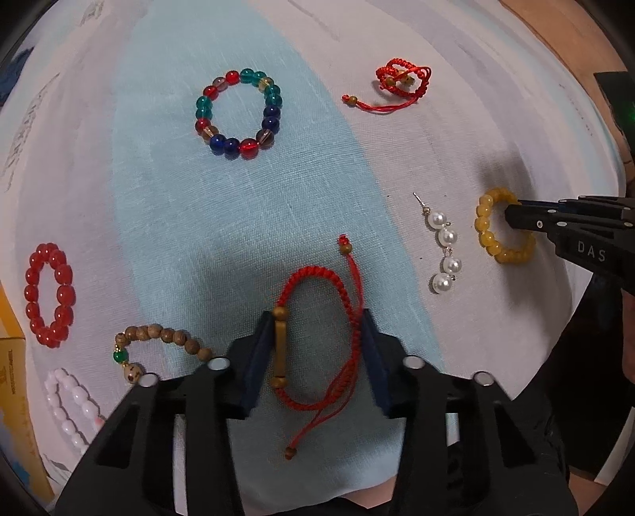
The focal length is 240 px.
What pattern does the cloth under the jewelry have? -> Wide pastel stripes
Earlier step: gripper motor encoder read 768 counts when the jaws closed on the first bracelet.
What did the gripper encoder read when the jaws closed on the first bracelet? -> 768 counts
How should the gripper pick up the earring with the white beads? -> Grip it lightly by a bead and avoid bending the thin metal hook.
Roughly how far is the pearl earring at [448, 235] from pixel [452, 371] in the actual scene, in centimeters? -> 7.3 cm.
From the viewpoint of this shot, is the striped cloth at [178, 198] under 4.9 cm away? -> No.
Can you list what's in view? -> Several beaded bracelets, red cord pieces, a pearl earring, a cloth-covered surface and black gripper parts.
